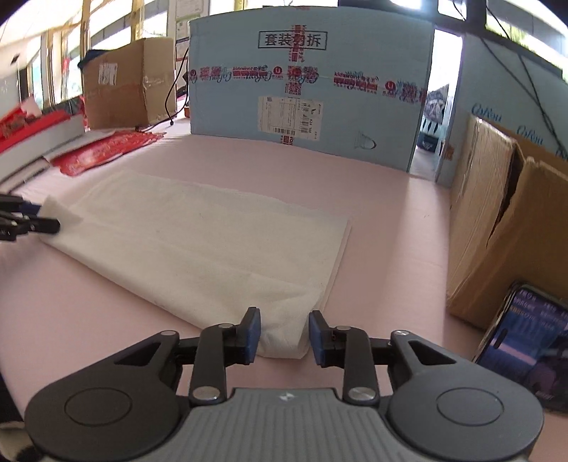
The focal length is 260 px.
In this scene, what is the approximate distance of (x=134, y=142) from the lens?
1.635 feet

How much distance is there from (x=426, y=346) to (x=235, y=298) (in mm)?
120

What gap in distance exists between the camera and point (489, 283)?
0.138 m

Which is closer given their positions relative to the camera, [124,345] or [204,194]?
[124,345]

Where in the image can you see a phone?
[525,341]

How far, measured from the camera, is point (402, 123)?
36.7 cm

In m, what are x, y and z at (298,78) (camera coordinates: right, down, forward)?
(0.023, -0.306, 0.392)

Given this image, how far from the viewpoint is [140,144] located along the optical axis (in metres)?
0.484

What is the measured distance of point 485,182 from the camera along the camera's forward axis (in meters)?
0.154

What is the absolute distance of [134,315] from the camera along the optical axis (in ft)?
0.532

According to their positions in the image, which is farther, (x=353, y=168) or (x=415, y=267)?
(x=353, y=168)

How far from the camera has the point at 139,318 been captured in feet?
0.527

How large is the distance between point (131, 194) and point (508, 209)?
0.374 m

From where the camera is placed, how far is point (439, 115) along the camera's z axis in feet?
1.477

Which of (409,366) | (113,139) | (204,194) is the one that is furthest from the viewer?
(113,139)

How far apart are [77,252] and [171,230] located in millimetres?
102

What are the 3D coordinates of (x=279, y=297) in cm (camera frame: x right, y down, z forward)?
(-0.4, 2.8, 16.8)

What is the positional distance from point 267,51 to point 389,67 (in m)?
0.216
